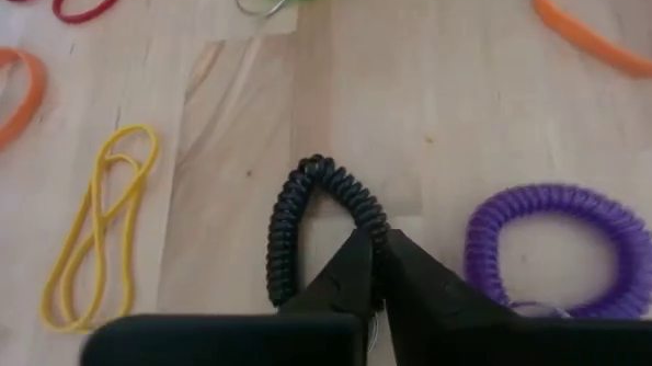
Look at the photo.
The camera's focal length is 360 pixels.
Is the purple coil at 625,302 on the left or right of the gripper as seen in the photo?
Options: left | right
right
